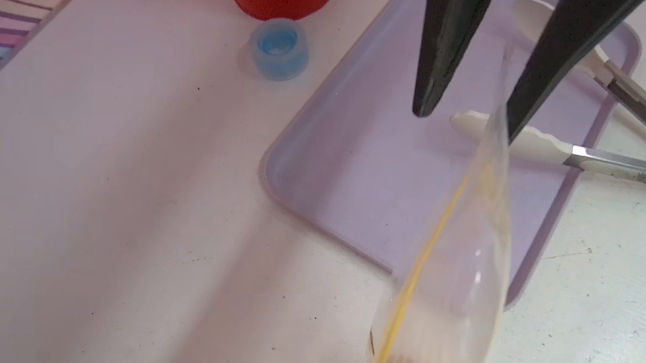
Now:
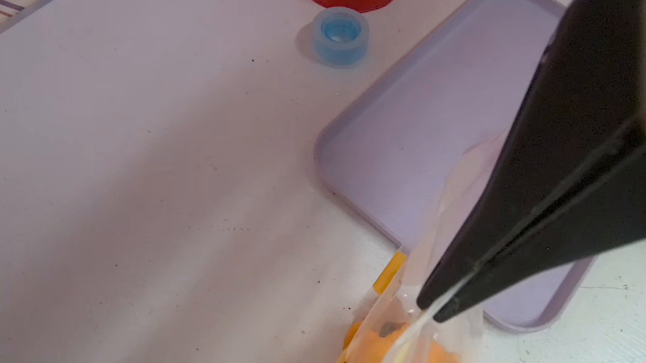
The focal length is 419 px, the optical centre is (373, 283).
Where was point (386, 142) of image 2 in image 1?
[336, 146]
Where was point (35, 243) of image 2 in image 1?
[18, 305]
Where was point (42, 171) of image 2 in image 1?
[15, 235]
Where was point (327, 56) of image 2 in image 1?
[268, 71]
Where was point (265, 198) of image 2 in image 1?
[224, 224]
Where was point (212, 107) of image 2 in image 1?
[165, 143]
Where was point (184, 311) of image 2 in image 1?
[160, 346]
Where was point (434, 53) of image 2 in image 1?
[375, 46]
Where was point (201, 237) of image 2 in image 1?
[168, 272]
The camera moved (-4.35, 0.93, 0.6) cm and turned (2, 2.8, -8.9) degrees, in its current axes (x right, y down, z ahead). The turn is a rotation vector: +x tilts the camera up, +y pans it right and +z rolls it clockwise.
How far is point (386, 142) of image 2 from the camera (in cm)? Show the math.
In image 1: (336, 146)
Lens distortion: small, but non-square pixels can throw off triangulation
Depth ≈ 34.9 cm
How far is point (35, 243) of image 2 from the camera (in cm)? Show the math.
In image 1: (18, 305)
Lens distortion: small
Without the rotation = (18, 305) rotated by (-2, -2.8, 8.9) degrees = (-19, 262)
Shift in x = -19 - 35 = -54 px
Pixels from centre = -19 - 373 = -392 px
Depth = (focal length × move right - pixels from centre × move ahead) / shift = (419 × (-4.35) - (-392) × 0.6) / (-54) = (-1822.65 - (-235.2)) / (-54) = -1587.45 / (-54) = 29.4 cm
